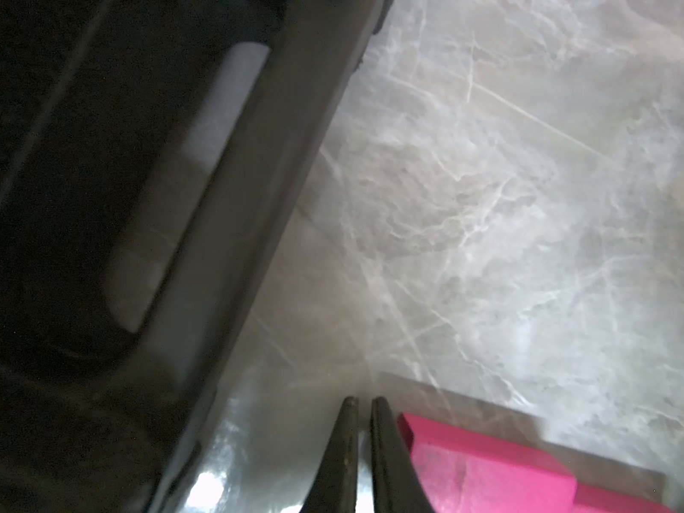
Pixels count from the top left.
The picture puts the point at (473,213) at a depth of 0.10 meters.
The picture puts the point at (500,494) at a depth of 0.09 meters.
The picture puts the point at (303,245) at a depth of 0.10 meters.
